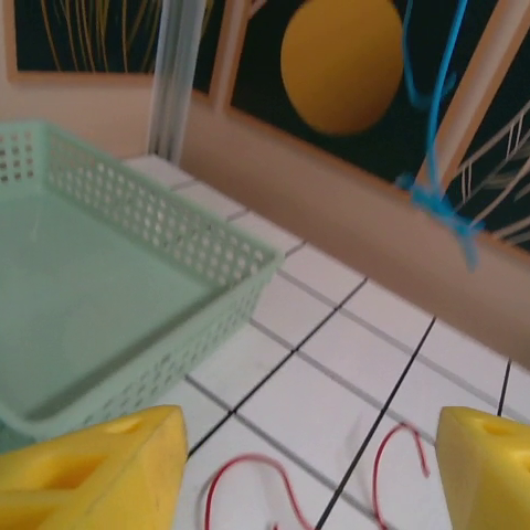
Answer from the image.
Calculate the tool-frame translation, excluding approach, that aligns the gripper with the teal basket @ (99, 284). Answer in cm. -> left: 19.8 cm; down: 12.6 cm
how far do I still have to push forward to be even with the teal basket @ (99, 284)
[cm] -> 29.3 cm
